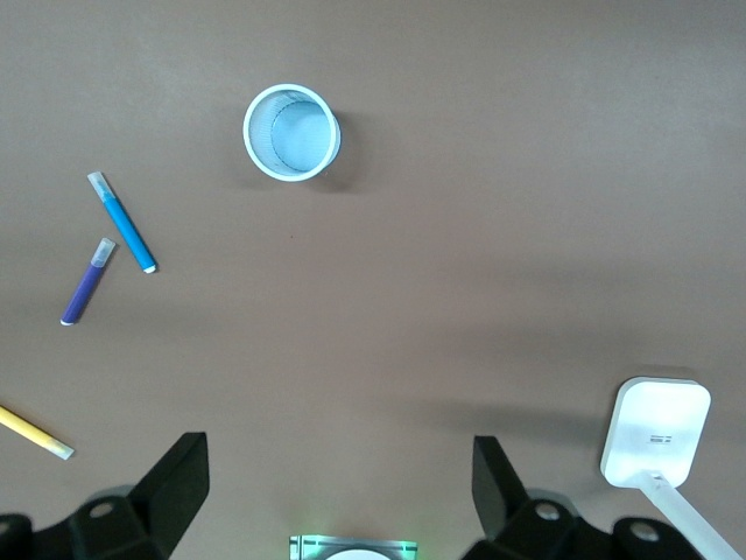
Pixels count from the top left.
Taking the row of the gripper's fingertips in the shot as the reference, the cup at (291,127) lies above it.
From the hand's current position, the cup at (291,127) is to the left.
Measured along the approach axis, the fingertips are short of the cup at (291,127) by 38 cm.
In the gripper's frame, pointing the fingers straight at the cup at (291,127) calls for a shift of 8 cm left and 19 cm up.
